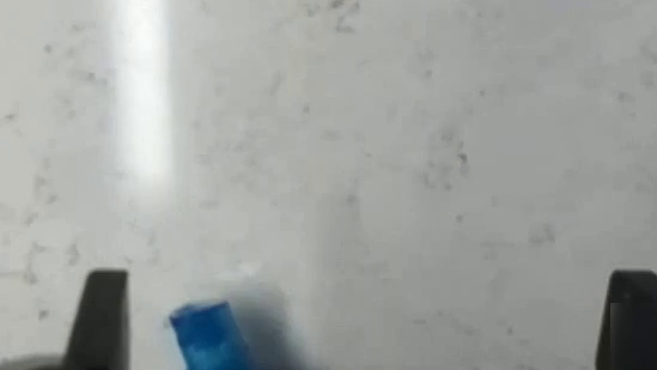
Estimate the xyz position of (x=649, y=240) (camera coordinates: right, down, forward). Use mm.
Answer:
(65, 12, 193)

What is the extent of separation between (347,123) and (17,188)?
87mm

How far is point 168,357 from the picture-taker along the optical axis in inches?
8.60

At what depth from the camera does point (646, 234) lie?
0.193 meters

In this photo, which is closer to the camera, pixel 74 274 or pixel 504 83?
pixel 504 83

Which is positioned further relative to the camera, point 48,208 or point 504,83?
point 48,208

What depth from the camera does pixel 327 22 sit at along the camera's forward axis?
0.645 feet

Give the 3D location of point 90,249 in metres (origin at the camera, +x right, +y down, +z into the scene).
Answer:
(-0.061, 0.016, 0.217)

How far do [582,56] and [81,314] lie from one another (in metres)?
0.115

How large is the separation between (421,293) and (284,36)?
6.6 cm

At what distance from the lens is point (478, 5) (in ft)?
0.624

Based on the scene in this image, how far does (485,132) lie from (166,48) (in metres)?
0.074

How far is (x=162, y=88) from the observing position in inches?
8.11

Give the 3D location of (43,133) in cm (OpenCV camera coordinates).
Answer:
(-7.2, -1.3, 21.4)

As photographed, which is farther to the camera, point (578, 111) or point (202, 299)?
point (202, 299)

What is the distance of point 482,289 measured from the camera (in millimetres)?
201

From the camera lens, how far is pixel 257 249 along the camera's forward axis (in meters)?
0.209

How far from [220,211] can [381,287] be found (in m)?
0.042

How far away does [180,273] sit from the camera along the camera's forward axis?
0.214 meters

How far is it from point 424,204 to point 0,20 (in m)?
0.112

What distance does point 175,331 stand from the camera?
196 millimetres
